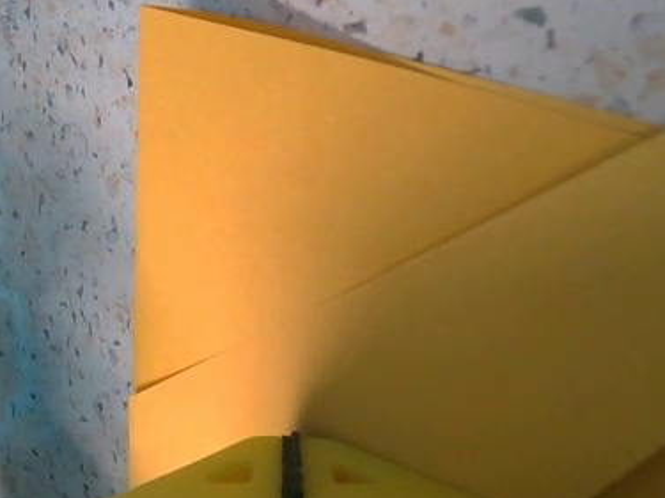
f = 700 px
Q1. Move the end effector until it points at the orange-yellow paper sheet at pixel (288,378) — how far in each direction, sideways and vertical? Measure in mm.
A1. 1 to the left / 13 up

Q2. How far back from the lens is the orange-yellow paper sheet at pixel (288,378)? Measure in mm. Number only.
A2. 91

